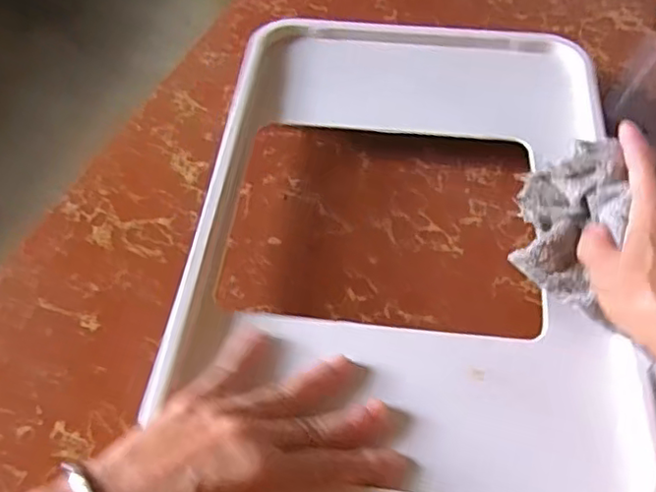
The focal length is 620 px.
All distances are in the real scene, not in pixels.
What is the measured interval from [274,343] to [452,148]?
0.795 feet

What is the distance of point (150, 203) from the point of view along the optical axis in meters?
0.481

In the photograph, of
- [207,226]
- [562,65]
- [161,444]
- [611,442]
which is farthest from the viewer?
[562,65]

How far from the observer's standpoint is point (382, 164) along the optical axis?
49.6cm

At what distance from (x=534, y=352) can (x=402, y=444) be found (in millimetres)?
100

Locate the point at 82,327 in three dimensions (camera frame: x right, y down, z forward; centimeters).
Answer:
(-16.5, 5.5, 41.7)

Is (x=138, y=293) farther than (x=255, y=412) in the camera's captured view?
Yes

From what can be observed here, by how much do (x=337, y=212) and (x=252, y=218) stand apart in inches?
2.54

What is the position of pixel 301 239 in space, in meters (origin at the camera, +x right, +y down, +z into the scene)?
(-0.019, -0.005, 0.451)

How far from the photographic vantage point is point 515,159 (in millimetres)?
495

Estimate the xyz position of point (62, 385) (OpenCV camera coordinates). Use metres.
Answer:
(-0.170, 0.089, 0.398)

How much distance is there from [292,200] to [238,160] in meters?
0.051

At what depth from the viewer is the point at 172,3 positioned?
1.796 m

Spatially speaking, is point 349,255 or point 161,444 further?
point 349,255

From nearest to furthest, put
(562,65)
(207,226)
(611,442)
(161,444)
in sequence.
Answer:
(161,444)
(611,442)
(207,226)
(562,65)

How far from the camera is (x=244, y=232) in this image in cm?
45.6

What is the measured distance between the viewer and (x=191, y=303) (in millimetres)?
379

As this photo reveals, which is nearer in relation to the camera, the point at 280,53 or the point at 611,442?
the point at 611,442

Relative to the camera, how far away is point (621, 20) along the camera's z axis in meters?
0.597

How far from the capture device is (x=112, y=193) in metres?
0.485

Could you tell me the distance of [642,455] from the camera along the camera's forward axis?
12.68 inches

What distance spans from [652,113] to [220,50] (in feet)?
1.275

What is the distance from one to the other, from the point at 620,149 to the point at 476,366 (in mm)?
169
